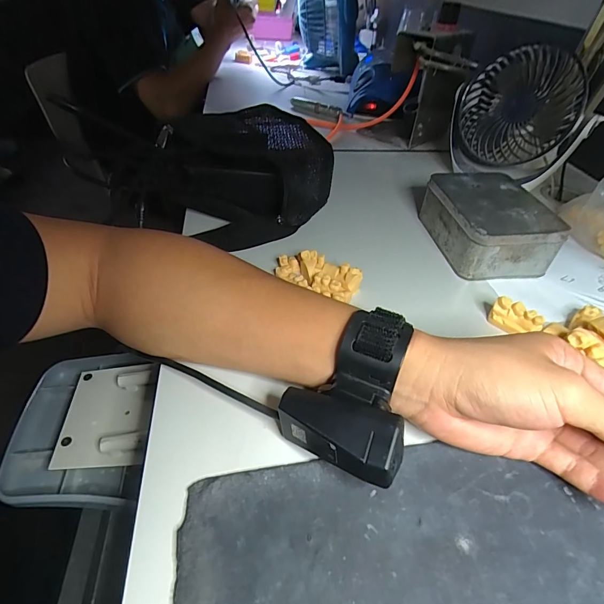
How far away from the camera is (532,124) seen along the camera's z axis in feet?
1.47

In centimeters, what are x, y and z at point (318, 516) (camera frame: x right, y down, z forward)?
(0.9, 11.5, 19.7)

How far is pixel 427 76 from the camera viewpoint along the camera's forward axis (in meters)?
0.53

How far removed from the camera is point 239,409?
0.24 metres

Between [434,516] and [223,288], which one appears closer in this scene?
[434,516]

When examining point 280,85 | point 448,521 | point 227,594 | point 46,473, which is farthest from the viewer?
point 280,85

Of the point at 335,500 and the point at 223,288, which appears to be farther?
the point at 223,288

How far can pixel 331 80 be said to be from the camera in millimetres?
805

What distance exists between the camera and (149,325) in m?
0.24

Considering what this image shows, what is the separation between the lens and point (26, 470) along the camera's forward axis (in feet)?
0.96

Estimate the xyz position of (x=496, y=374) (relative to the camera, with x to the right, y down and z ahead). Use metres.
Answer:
(0.098, 0.037, 0.185)

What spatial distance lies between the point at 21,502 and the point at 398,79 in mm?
754

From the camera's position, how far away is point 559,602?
0.17 m

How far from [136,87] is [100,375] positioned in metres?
0.71

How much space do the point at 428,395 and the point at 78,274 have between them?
23.1 centimetres

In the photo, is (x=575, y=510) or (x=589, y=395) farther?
(x=575, y=510)

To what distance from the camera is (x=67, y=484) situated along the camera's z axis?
289mm

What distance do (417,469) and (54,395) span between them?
0.33 m

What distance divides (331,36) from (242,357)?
96.1cm

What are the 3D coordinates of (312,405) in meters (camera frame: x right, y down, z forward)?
(0.006, 0.059, 0.210)

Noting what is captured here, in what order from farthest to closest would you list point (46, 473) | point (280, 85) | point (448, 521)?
point (280, 85)
point (46, 473)
point (448, 521)

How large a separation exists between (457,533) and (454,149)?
1.545 feet

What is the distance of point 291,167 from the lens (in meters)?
0.38
